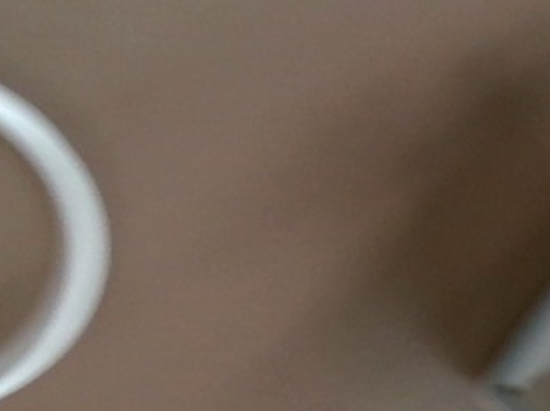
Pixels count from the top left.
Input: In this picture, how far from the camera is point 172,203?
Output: That's 42.4 centimeters.
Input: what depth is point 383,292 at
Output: It's roughly 49.5 centimeters from the lens.
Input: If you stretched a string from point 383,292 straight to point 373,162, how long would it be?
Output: They're about 8.5 centimeters apart.
